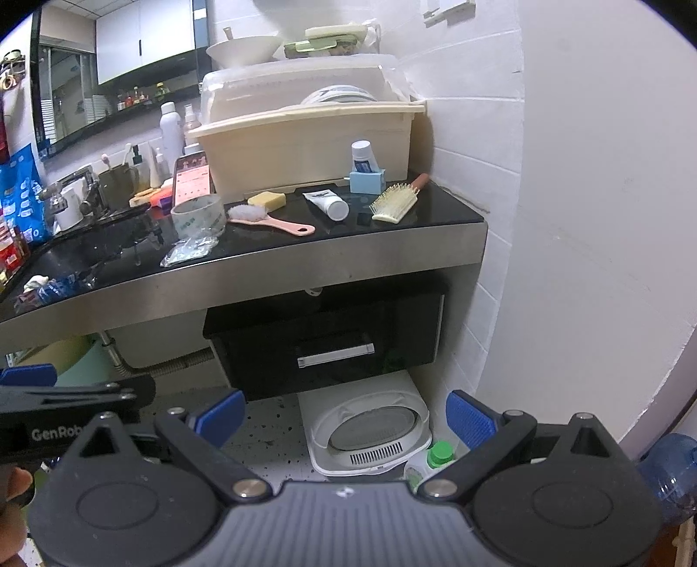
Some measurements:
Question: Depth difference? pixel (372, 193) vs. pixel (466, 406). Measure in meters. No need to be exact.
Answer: 0.41 meters

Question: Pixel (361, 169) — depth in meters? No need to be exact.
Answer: 0.51 meters

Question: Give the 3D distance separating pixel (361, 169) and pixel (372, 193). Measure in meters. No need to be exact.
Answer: 0.05 meters

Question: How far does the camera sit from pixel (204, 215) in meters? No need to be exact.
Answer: 0.42 meters

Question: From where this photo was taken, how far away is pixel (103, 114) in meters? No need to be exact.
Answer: 0.55 meters

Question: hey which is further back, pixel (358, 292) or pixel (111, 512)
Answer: pixel (358, 292)

